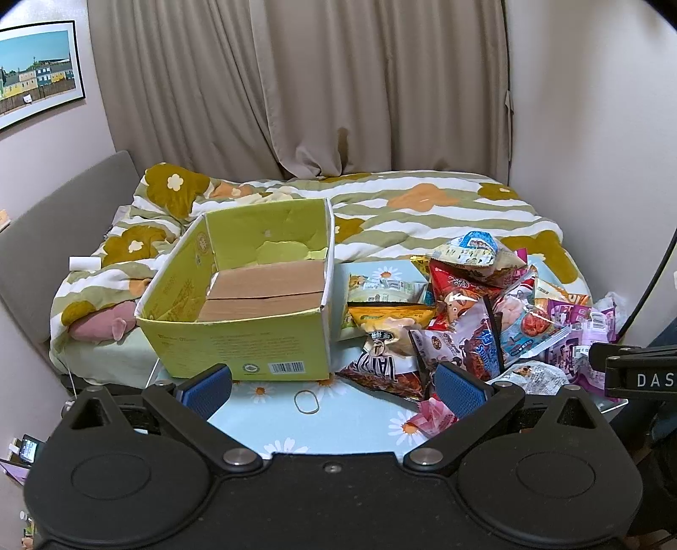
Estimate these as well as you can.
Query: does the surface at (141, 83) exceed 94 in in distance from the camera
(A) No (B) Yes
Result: A
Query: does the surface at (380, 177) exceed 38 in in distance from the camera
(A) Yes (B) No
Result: A
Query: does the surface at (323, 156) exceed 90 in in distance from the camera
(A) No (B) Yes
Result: A
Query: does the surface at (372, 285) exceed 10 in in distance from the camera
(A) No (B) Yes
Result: B
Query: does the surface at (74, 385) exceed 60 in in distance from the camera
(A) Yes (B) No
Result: B
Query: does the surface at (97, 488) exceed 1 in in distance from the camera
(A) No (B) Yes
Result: B
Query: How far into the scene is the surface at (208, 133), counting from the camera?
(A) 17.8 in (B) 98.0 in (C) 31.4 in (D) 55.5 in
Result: D
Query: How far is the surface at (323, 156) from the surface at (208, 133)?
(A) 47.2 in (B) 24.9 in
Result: B
